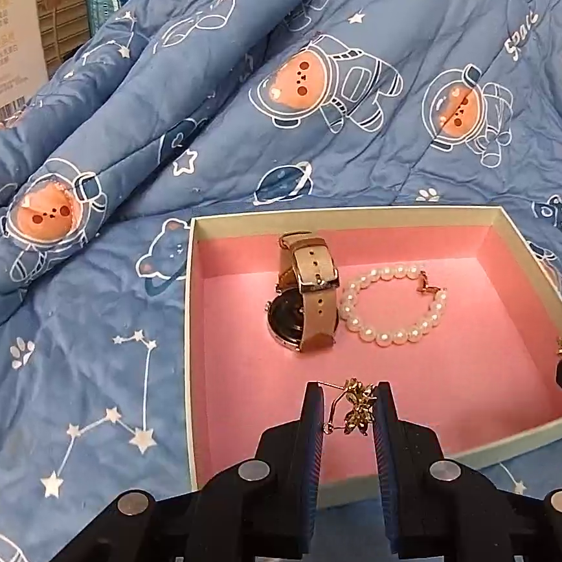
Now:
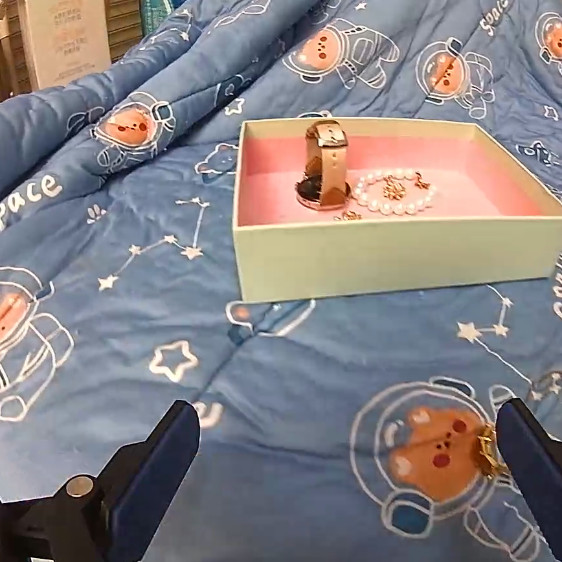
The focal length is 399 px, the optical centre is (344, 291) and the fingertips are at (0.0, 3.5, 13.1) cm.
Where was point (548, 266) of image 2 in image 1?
out of view
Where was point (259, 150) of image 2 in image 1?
[215, 254]
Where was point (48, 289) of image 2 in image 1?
out of view
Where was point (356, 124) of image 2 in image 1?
[348, 216]
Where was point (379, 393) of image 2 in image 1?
out of view
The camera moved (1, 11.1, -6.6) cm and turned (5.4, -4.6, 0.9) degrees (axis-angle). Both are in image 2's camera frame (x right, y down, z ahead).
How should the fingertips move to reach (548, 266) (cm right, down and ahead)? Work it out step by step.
In image 1: out of view, so can't triangulate
Estimated depth ≈ 23.5 cm
Right of the camera ≈ 13.2 cm
Down from the camera ≈ -1.6 cm
Offset = (right, down, depth) − fingertips = (13.2, -1.6, 23.5) − (0.0, 3.5, 13.1) = (13.2, -5.1, 10.4) cm
If I closed now, would that point be between the fingertips? no
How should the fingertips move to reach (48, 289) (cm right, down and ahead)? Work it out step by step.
In image 1: out of view, so can't triangulate
Estimated depth ≈ 18.4 cm
Right of the camera ≈ -17.2 cm
Down from the camera ≈ -0.1 cm
Offset = (right, down, depth) − fingertips = (-17.2, -0.1, 18.4) − (0.0, 3.5, 13.1) = (-17.2, -3.6, 5.3) cm
If I closed now, would that point be between the fingertips? no
